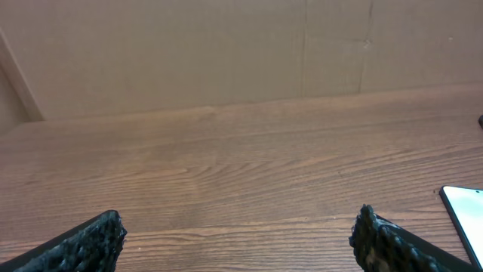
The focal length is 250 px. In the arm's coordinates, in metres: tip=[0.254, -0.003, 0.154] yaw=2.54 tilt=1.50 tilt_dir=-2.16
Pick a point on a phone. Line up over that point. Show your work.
Phone: at (462, 199)
Going straight down, the gripper lands: below the image
Error right in the image ~ 0.254 m
Error up in the image ~ 0.150 m
Image right, in the arm's axes = (cos(yaw), sin(yaw)) = (cos(2.54), sin(2.54)) = (-0.824, 0.566)
Image up, in the arm's axes = (-sin(yaw), cos(yaw)) = (-0.566, -0.824)
Move = error right * image right + error up * image up = 0.254 * (-0.824, 0.566) + 0.150 * (-0.566, -0.824) = (-0.294, 0.020) m
New position = tip + move = (0.254, -0.003) + (-0.294, 0.020) = (-0.040, 0.017) m
Distance to move = sqrt((-0.294)**2 + 0.020**2) = 0.295 m
Lined up before moving (within 0.02 m)? 0.295 >= 0.02, so no
